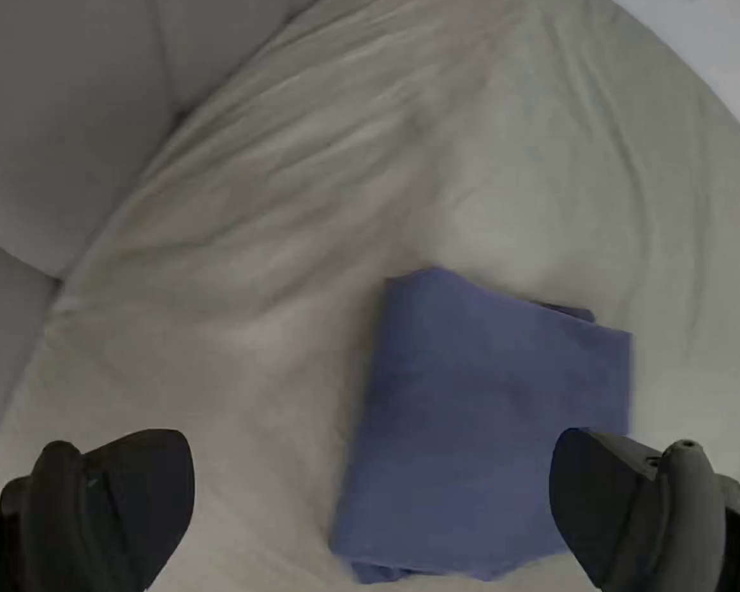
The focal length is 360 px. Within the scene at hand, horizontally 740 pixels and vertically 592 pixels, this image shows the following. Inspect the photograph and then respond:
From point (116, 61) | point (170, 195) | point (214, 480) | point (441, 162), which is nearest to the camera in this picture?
point (116, 61)

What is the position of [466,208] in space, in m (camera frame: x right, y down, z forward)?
(0.079, -0.071, 0.284)

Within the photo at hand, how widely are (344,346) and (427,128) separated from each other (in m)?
0.209

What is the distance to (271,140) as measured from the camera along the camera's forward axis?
28.0 cm

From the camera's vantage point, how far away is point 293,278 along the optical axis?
0.250m

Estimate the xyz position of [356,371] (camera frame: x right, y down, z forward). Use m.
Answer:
(-0.009, 0.051, 0.242)

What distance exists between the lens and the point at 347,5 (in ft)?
1.144

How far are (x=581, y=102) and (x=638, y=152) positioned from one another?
9.9 centimetres

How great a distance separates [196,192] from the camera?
25.9 centimetres

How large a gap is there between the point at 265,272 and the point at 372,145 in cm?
14.1

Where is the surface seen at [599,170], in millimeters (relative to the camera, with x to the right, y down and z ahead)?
(252, -134, 329)

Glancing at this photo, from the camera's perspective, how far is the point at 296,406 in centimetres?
23.1

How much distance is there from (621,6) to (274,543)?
1102 mm

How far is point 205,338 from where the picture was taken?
9.13 inches

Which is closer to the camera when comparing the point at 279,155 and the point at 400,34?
the point at 279,155

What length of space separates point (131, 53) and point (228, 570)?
33.4 cm

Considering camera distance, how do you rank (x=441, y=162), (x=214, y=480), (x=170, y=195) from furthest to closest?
(x=441, y=162) > (x=170, y=195) > (x=214, y=480)

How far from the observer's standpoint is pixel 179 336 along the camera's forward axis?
22.9 cm

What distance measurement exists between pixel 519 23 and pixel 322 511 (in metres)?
0.634

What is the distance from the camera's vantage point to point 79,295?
22.4 centimetres

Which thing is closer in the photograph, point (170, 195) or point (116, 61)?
point (116, 61)

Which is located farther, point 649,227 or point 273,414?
point 649,227

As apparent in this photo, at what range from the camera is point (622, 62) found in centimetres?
43.9
